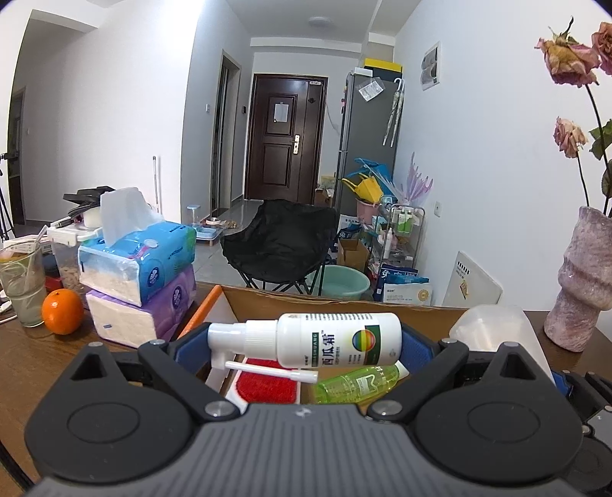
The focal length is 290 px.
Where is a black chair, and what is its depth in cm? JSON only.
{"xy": [279, 237], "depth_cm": 164.6}
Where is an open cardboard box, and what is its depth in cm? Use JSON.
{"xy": [344, 306], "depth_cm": 32.0}
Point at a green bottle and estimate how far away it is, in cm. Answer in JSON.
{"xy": [353, 384], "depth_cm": 24.9}
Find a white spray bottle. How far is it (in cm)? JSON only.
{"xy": [337, 338], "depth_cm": 12.8}
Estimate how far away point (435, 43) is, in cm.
154.1
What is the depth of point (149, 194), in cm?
245.3
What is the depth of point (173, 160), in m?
2.345
